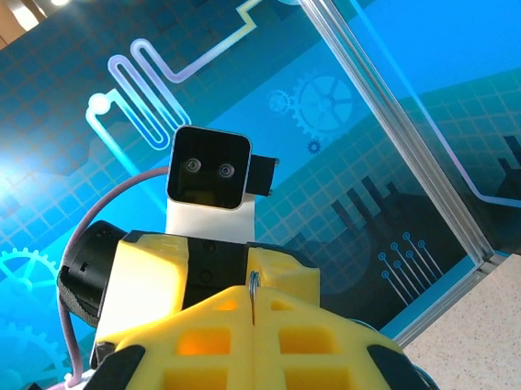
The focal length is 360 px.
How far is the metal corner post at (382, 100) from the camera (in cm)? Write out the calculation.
Actual size: about 5.3 cm
Endpoints: (371, 109), (393, 94)
Size in the image = sqrt((393 - 371)^2 + (109 - 94)^2) = 27 px
Distance from the camera = focal length * actual size / size in the image = 360 * 5.3 / 27 = 70.7 cm
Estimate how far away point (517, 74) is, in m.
0.485
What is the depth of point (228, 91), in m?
0.734
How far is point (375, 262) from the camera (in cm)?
80.9
